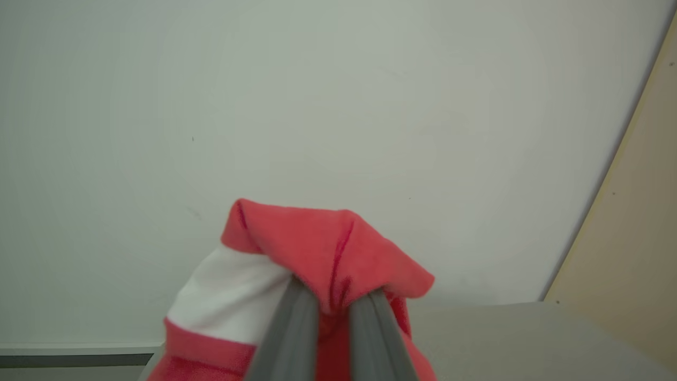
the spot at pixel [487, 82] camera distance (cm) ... 65.8
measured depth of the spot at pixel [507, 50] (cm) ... 65.1
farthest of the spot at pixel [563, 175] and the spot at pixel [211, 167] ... spot at pixel [563, 175]
